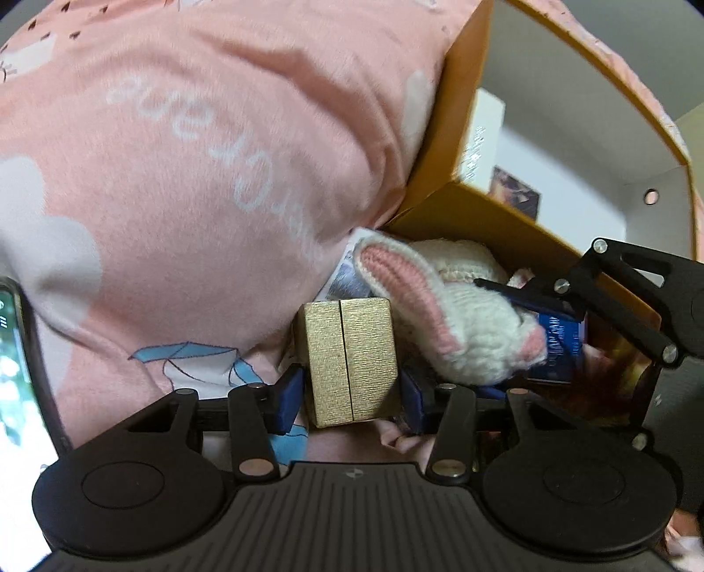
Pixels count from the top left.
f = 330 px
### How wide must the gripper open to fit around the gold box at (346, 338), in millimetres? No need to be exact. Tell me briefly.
Around 39 mm across.

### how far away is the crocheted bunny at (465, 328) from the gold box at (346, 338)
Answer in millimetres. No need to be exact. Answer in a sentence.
I'd say 52 mm.

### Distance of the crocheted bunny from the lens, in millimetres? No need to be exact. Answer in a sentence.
The crocheted bunny sits about 137 mm away.

